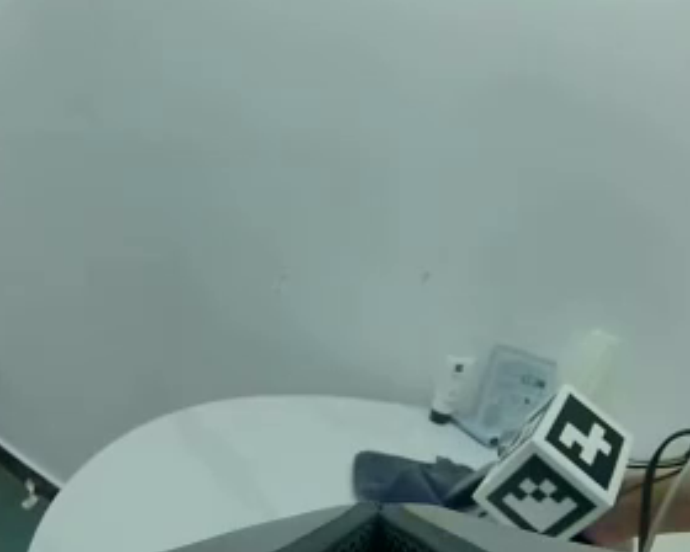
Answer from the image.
Prompt: Compute the depth of the spot at pixel x=274, y=412 in camera coordinates.
A) 24 centimeters
B) 12 centimeters
C) 99 centimeters
D) 48 centimeters
Response: D

Prompt: Distance of the spot at pixel x=590, y=294 from camera < 90 centimeters?
A) Yes
B) No
Response: A

Prompt: I need to know which of the spot at pixel x=208, y=533 and the spot at pixel x=651, y=319 is farther from the camera.
A) the spot at pixel x=651, y=319
B) the spot at pixel x=208, y=533
Response: A

Prompt: Between the spot at pixel x=200, y=277 and the spot at pixel x=634, y=370, which is further from where the shot was taken?
A) the spot at pixel x=634, y=370
B) the spot at pixel x=200, y=277
Response: B

Prompt: camera to the spot at pixel x=178, y=356 distance pls
A) 142 centimeters
B) 73 centimeters
C) 277 centimeters
D) 539 centimeters
Response: B

